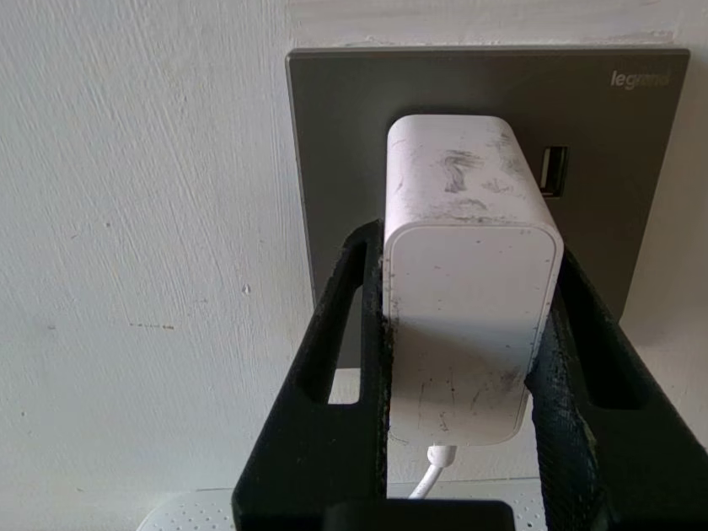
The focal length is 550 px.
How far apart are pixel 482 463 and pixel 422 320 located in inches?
4.66

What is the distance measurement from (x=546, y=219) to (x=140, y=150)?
0.333 feet

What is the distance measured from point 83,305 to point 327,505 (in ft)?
0.407

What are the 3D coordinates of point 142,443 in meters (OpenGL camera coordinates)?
(-0.070, -0.060, -0.192)

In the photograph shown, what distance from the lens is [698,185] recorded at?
136mm

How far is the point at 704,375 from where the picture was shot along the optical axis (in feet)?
0.555

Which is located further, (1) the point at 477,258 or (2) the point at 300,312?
(2) the point at 300,312

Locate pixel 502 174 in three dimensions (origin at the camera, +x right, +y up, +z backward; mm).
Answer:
(27, 17, -99)

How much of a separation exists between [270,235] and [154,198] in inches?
1.20

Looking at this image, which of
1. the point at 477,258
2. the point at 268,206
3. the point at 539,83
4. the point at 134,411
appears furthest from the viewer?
the point at 134,411

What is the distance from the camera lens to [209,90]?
5.28 inches

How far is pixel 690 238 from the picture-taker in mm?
145

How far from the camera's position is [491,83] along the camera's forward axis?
0.118 m

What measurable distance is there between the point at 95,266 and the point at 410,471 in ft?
0.407

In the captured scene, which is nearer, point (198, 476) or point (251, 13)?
point (251, 13)

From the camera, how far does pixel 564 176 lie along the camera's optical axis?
0.417 ft

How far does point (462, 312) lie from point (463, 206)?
1.9 centimetres

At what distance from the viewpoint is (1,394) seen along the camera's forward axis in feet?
0.599

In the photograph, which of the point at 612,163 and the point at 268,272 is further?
the point at 268,272

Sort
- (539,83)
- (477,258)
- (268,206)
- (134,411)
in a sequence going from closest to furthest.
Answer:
(477,258)
(539,83)
(268,206)
(134,411)

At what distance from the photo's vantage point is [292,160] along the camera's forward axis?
5.47 inches

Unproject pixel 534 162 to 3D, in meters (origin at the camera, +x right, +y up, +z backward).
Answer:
(0.042, 0.024, -0.125)

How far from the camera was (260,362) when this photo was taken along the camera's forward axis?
0.172 meters
